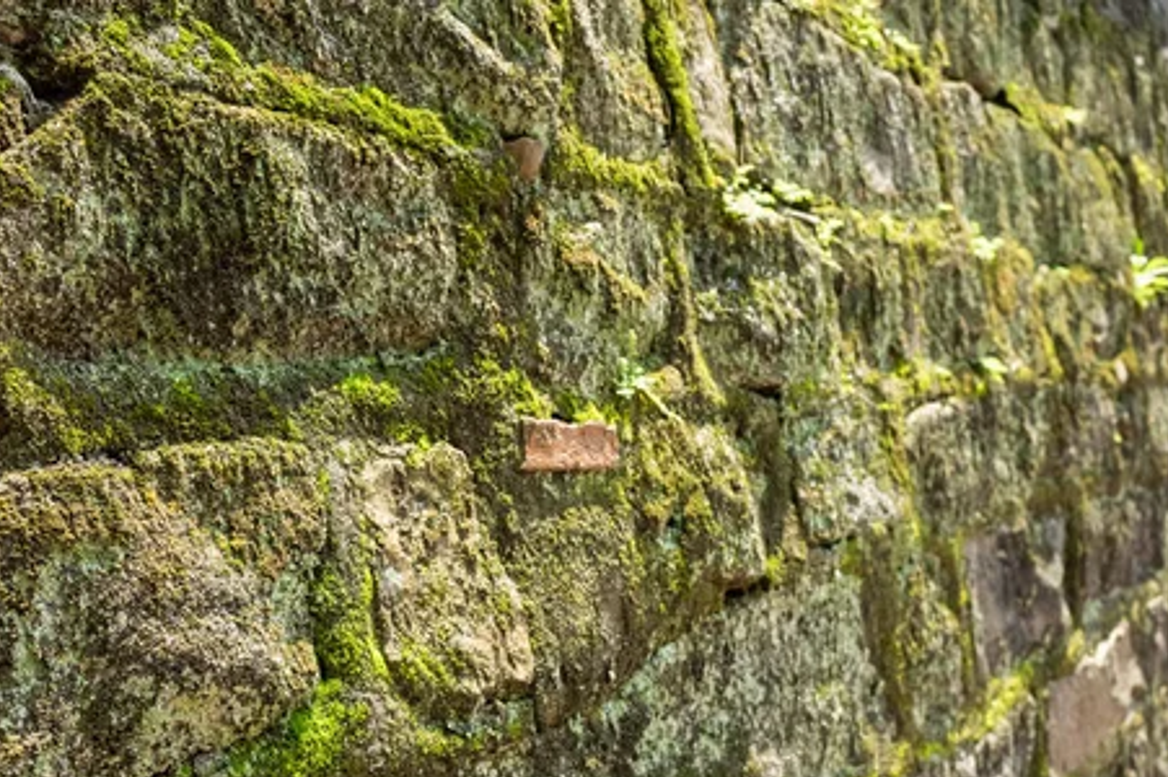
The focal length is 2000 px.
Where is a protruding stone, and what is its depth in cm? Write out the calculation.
Position in the image: (1094, 705)
Endpoints: (1060, 773), (1130, 628)
Span in the image = sqrt((1130 - 1060)^2 + (773 - 628)^2) = 161 px
True span: about 30.8 cm
Distance = focal length * true span / span in the image = 2000 * 30.8 / 161 = 382.6 cm
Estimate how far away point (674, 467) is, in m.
2.475
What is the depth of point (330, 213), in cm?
202.8
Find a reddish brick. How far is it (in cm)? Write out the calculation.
Position in the image: (568, 446)
Endpoints: (524, 444), (617, 449)
Span in the image = sqrt((617 - 524)^2 + (449 - 444)^2) = 93 px
True span: about 10.7 cm
Distance = focal length * true span / span in the image = 2000 * 10.7 / 93 = 230.1 cm
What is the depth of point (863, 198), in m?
2.994
